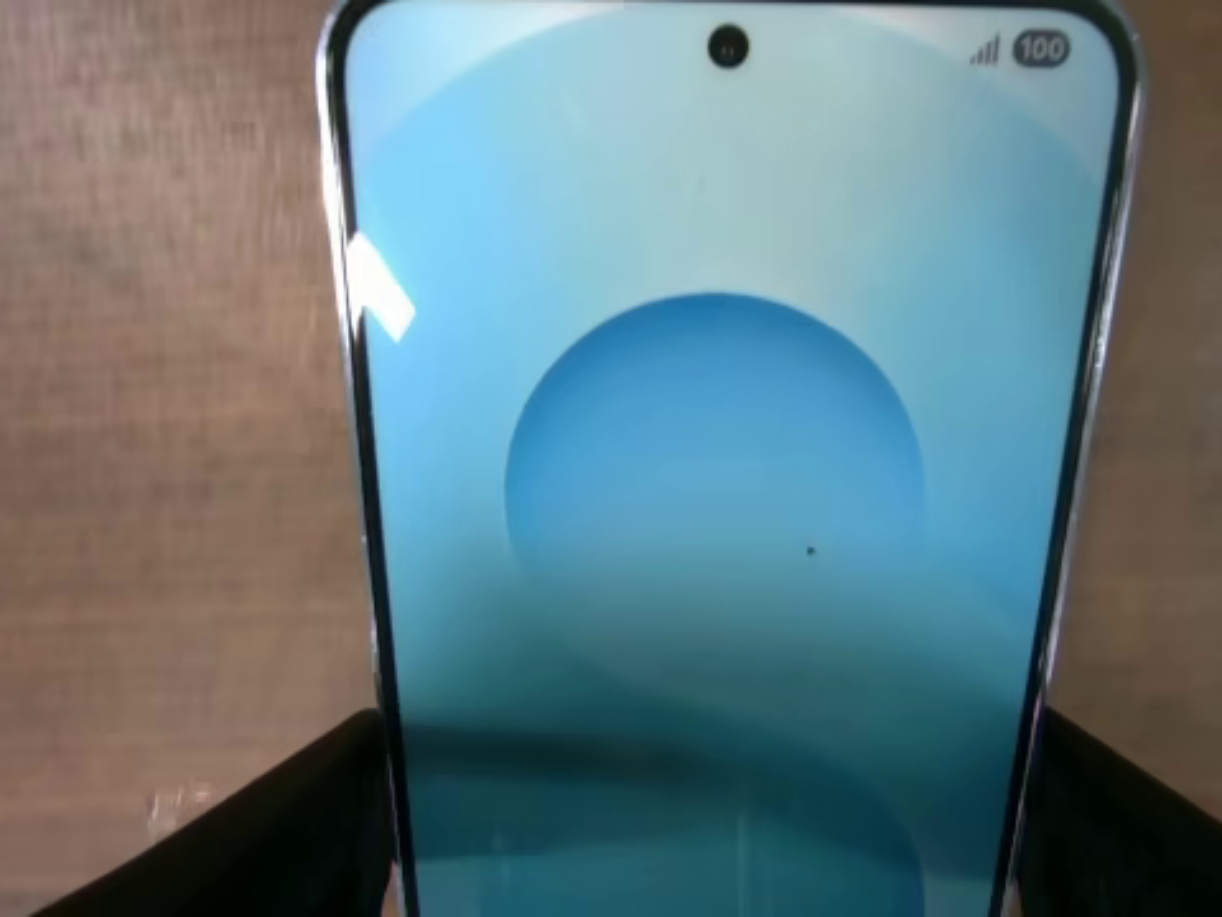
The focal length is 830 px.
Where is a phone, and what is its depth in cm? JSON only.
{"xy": [731, 225], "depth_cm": 7.0}
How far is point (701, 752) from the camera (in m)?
0.085
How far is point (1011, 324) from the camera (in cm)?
7.3
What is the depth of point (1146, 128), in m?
0.080
